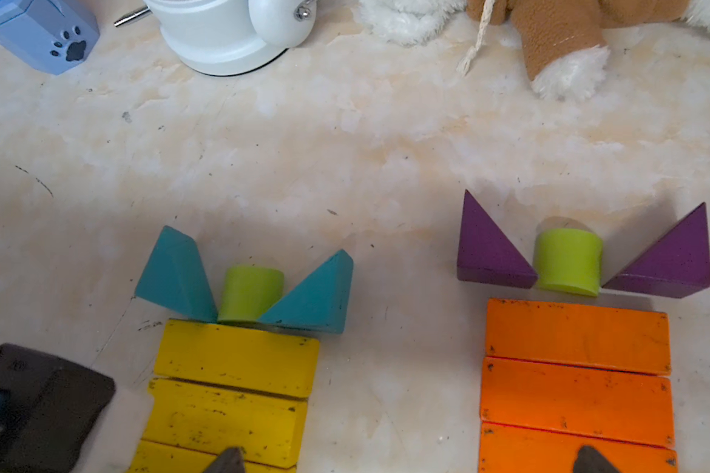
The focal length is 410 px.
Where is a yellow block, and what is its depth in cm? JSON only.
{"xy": [251, 359], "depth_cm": 22.7}
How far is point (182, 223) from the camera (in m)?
0.273
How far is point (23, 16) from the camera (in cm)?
28.3
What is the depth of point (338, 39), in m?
0.300
